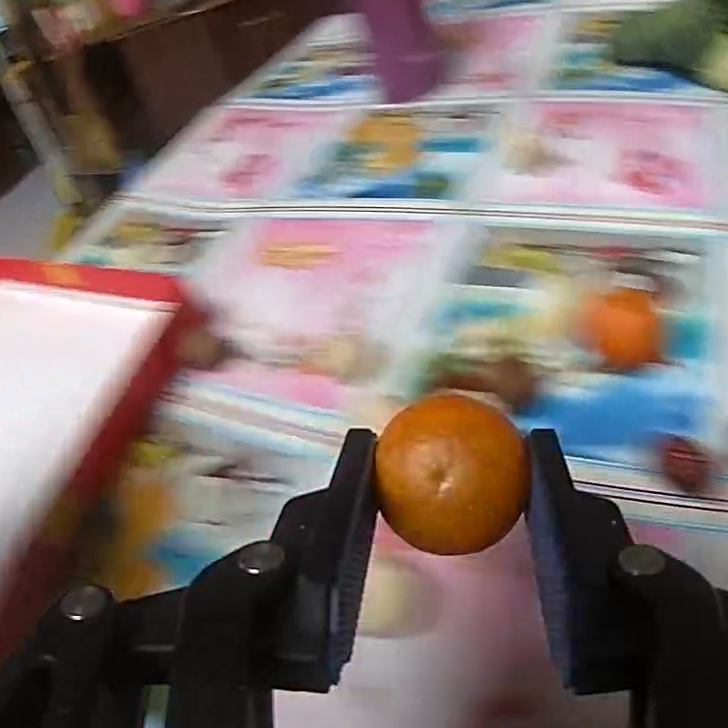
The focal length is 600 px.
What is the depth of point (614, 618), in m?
0.068
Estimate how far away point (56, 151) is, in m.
2.000
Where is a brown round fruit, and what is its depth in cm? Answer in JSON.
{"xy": [451, 463], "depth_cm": 10.5}
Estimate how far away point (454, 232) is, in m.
0.316
